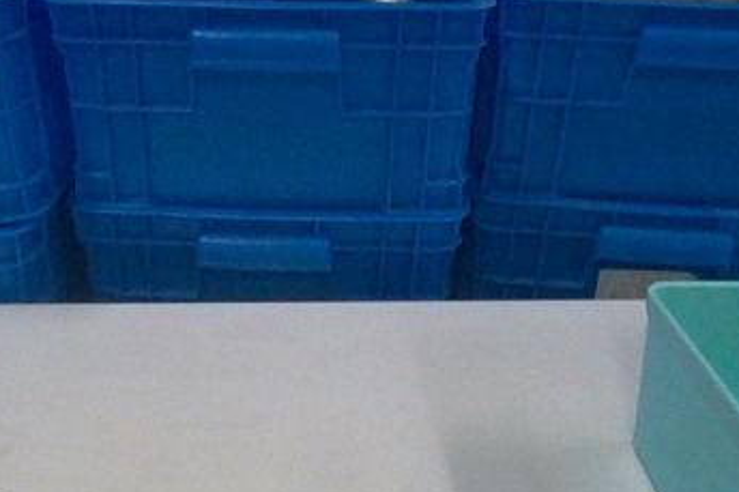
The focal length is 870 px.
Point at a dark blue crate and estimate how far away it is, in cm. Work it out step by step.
Location: (145, 254)
Edge pixels: (86, 252), (453, 256)
Size in pixels = √((453 - 86)² + (256 - 252)²) = 367 px
Physical size ≈ 29.4 cm
Distance = focal length · physical size / size in pixels = 870 · 29.4 / 367 = 69.7 cm
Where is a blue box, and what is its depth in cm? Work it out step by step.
Location: (312, 99)
Edge pixels: (67, 68), (473, 71)
Size in pixels = √((473 - 67)² + (71 - 68)²) = 406 px
Physical size ≈ 29.0 cm
Distance = focal length · physical size / size in pixels = 870 · 29.0 / 406 = 62.1 cm
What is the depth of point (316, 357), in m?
0.586
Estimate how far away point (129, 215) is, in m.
0.676
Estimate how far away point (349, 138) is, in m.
0.644
